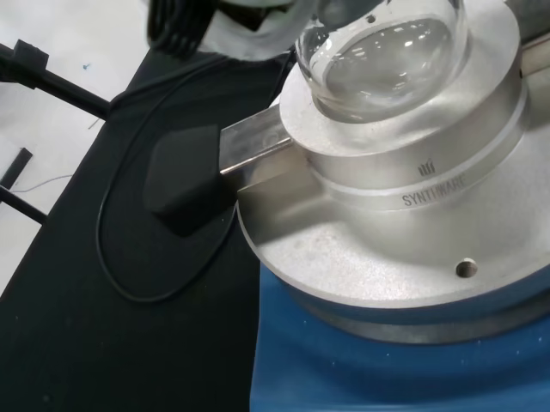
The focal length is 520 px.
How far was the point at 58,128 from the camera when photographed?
7.925 feet

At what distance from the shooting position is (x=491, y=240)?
0.483 ft

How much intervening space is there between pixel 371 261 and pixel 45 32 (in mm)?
3613

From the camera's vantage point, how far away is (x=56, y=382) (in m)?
0.334

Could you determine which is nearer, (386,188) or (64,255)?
(386,188)

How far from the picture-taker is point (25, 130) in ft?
8.451

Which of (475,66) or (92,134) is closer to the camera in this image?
(475,66)

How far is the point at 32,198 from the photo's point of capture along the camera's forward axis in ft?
7.014

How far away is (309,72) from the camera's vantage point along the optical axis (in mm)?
172

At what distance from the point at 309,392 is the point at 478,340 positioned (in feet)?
0.187

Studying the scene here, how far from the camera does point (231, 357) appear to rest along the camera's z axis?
282 millimetres

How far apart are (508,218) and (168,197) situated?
111mm

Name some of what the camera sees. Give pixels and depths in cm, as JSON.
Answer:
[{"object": "black knob", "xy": [186, 178], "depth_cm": 19.0}]

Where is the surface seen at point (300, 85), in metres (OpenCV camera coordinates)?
(0.008, -0.043, 0.186)

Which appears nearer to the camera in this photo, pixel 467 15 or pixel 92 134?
pixel 467 15

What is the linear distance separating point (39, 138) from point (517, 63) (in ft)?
8.501

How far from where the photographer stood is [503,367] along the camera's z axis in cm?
15.7

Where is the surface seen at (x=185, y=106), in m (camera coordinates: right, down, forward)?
(-0.082, -0.090, 0.467)
